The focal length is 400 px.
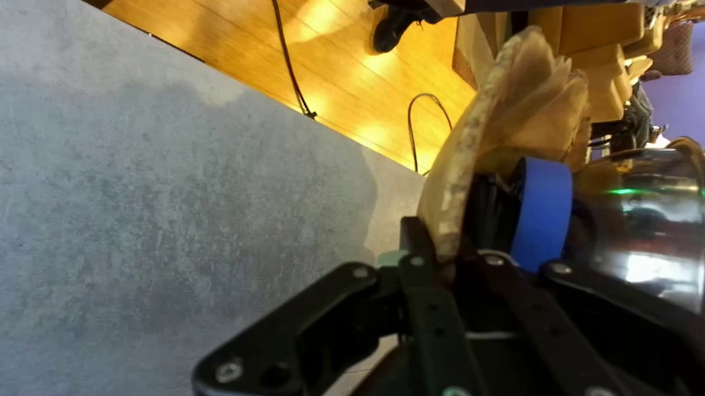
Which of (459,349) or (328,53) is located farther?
(328,53)

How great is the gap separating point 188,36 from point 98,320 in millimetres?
988

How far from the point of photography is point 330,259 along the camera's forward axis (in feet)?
1.206

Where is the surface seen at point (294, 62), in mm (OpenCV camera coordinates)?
(-197, -446, 1307)

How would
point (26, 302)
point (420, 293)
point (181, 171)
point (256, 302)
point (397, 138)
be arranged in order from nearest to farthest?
1. point (420, 293)
2. point (26, 302)
3. point (181, 171)
4. point (256, 302)
5. point (397, 138)

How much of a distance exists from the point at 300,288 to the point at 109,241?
6.01 inches

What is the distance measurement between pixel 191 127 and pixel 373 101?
1.407 meters

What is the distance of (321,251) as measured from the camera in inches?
14.14

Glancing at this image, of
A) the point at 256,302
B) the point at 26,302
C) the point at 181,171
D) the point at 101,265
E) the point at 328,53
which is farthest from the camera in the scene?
the point at 328,53

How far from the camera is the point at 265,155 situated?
312mm

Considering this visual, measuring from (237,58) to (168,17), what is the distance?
0.202 metres

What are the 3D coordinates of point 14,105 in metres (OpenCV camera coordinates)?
(-0.170, -0.047, 0.202)

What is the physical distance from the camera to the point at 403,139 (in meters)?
1.791

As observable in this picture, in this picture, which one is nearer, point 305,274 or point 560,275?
point 560,275

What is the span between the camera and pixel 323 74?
140.2 centimetres

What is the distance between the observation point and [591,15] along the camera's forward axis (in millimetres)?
1972

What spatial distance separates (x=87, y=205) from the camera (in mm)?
226

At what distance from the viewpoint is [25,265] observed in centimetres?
20.6

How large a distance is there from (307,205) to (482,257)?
23.2 cm

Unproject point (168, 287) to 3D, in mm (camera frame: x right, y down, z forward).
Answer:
(-120, 56, 259)

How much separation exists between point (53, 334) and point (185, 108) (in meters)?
0.149

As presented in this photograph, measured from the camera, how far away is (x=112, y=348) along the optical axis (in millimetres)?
235

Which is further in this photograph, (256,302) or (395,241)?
(395,241)
